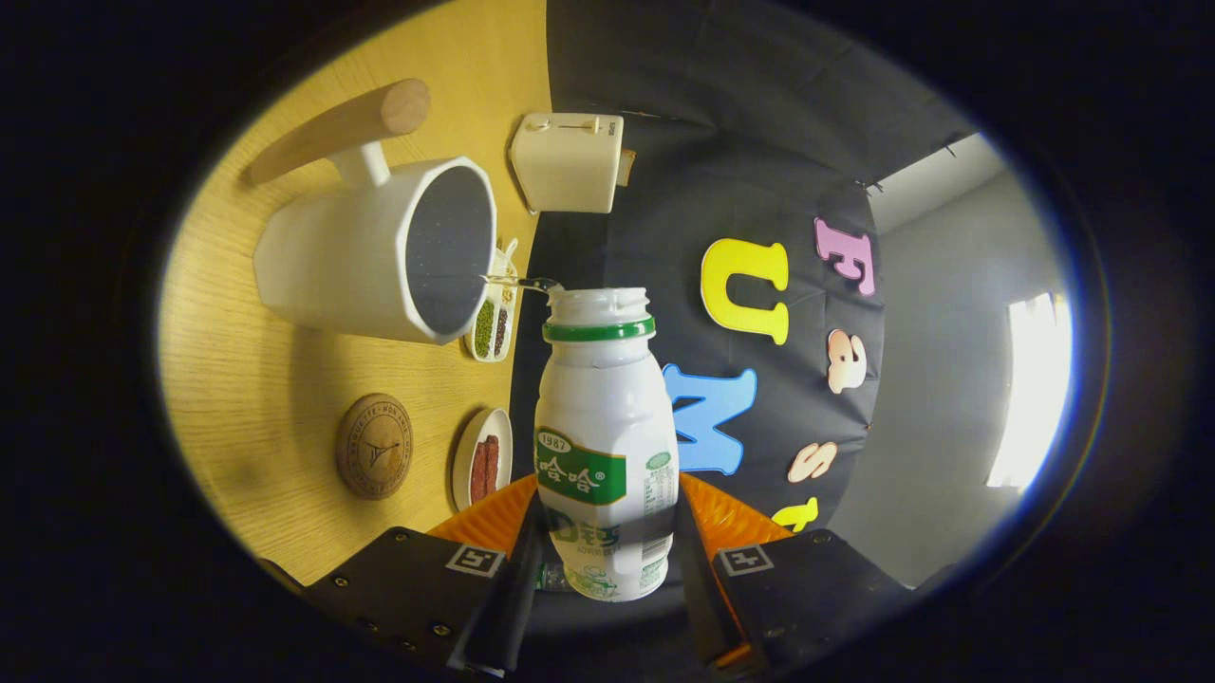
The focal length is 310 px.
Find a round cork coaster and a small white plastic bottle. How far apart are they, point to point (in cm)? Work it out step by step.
Round cork coaster: at (373, 433), depth ≈ 15.5 cm
Small white plastic bottle: at (605, 453), depth ≈ 8.7 cm
Gap in the image plane ≈ 16.0 cm
Depth gap = 15.5 - 8.7 = 6.8 cm
Total distance = √(gap in the image plane² + depth gap²) = √(16.0² + 6.8²) = 17.4 cm
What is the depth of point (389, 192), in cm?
6.1
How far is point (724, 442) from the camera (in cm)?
60.0
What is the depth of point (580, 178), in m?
0.38
